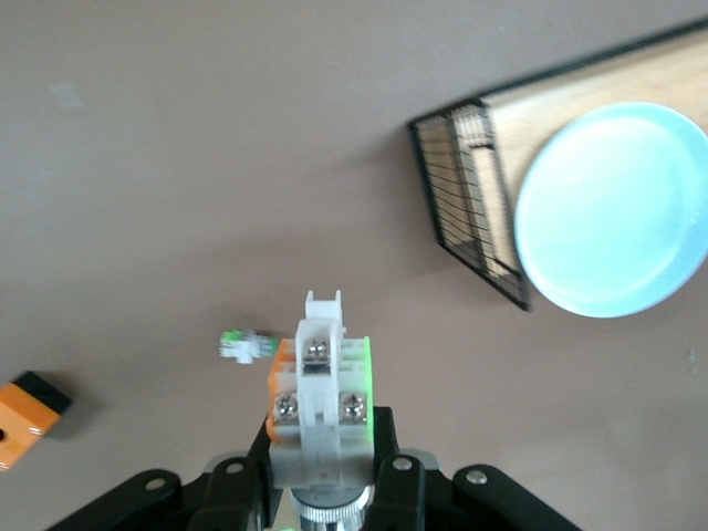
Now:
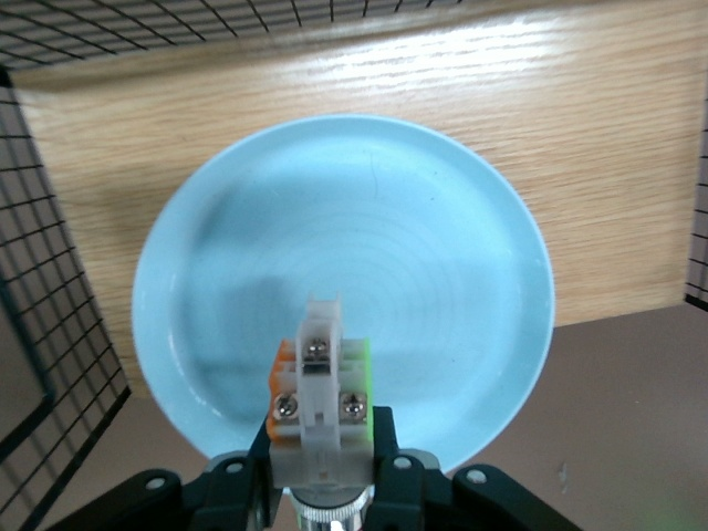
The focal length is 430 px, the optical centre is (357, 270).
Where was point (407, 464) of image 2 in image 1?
on the gripper
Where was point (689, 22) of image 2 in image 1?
out of view
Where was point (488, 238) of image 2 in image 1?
[680, 160]
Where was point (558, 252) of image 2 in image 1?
out of view
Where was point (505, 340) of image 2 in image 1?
[691, 218]
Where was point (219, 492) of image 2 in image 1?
on the gripper
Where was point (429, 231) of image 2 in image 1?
[649, 161]
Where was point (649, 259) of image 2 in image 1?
out of view
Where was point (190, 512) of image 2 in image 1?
on the gripper
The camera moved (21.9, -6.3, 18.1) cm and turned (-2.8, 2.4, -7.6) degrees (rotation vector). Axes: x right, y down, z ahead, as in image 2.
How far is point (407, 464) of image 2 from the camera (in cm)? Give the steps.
In image 1: it moves with the camera, so can't triangulate
Depth ≈ 11.7 cm
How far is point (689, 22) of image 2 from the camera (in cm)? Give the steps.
In image 1: out of view, so can't triangulate
Depth ≈ 17.9 cm
